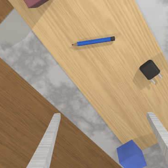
### How far forward until the jaws are level with the pencil located at <94, 41>?
The forward offset of the pencil located at <94, 41> from the gripper's fingertips along the gripper's pointing direction is 26.7 cm.

### Sideways adjustment for the cube located at <131, 156>?
To line the gripper up with the cube located at <131, 156>, it needs to move 9.5 cm right.

### Forward gap along the gripper's pointing direction between gripper tips and the plug located at <150, 70>?
Along where the gripper points, the separation between its tips and the plug located at <150, 70> is 25.3 cm.

### Work out how far left or right the plug located at <150, 70> is from the claw.
Lining my fingers up with the plug located at <150, 70> takes a sideways move of 12.0 cm right.

### Homework: given the wrist camera view, must the robot's hand move up or down to point directly at the cube located at <131, 156>?
From the wrist cam's viewpoint, getting the tool on the cube located at <131, 156> means going down.

